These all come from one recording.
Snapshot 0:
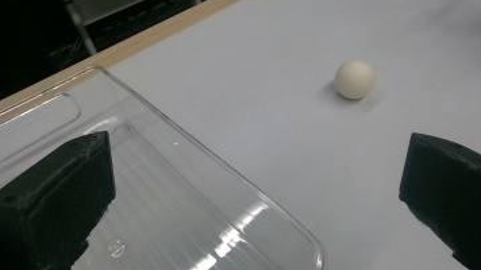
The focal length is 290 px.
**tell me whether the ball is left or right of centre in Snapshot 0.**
right

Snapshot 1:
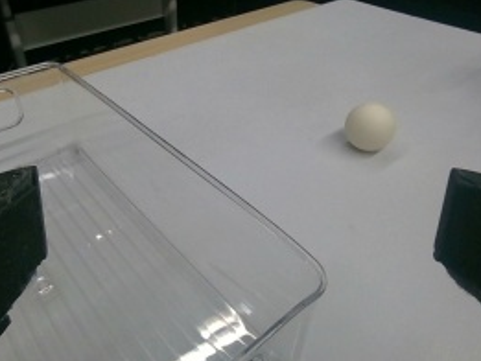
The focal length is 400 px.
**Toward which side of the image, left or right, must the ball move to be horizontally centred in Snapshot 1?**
left

